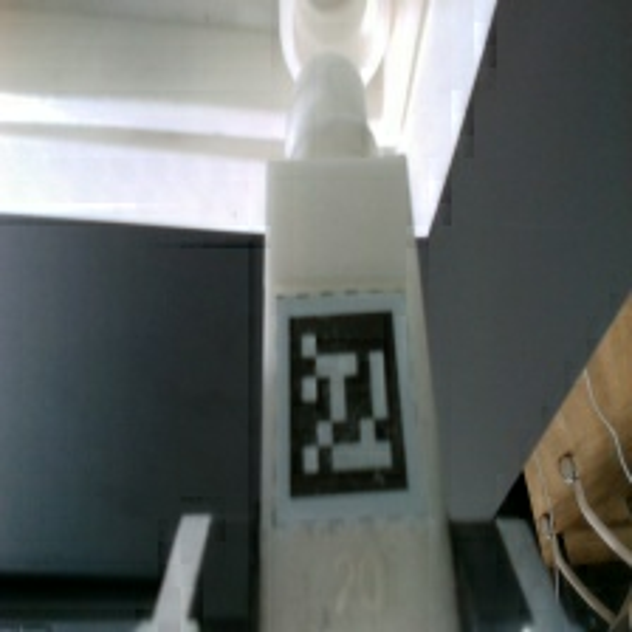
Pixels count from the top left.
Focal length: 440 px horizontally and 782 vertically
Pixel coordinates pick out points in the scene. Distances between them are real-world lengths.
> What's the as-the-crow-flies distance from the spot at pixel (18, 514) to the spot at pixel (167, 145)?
24.9 centimetres or so.
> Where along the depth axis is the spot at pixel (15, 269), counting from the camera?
Roughly 20.4 centimetres from the viewpoint.
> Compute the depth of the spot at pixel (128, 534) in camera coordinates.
It's 33.5 centimetres away.
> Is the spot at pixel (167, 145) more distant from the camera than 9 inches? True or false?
False.
